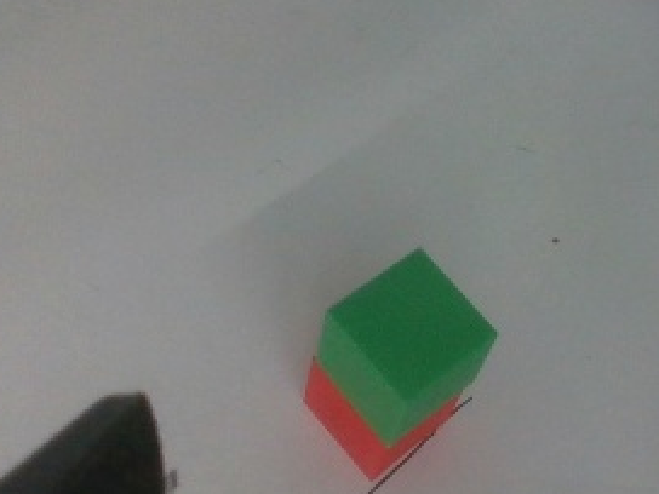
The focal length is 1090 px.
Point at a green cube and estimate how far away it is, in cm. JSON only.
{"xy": [405, 332], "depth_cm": 43.8}
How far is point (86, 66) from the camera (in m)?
0.608
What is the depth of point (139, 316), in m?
0.532
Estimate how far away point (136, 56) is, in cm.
61.8
